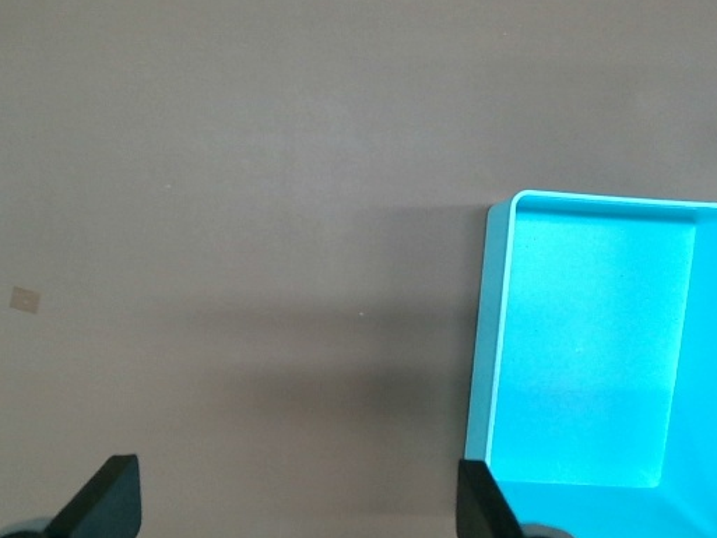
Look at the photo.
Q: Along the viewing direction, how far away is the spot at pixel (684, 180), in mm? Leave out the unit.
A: 568
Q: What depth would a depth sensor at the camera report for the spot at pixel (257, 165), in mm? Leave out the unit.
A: 546
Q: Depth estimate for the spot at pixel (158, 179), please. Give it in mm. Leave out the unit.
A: 543
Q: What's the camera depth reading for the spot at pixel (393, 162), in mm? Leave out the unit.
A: 553
